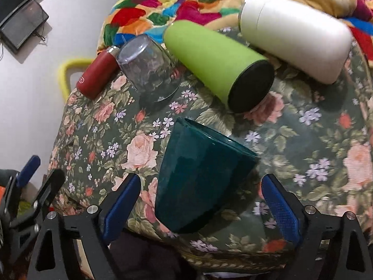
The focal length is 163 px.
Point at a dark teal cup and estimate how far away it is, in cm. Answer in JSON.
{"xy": [202, 177], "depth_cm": 10.1}
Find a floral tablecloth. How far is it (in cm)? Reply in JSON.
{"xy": [322, 143], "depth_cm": 13.5}
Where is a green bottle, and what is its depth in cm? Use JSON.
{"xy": [220, 64], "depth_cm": 14.1}
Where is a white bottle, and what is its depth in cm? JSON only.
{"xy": [293, 38], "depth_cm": 12.7}
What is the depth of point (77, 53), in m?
1.002
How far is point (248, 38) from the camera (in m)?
0.177
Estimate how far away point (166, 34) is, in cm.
20.6
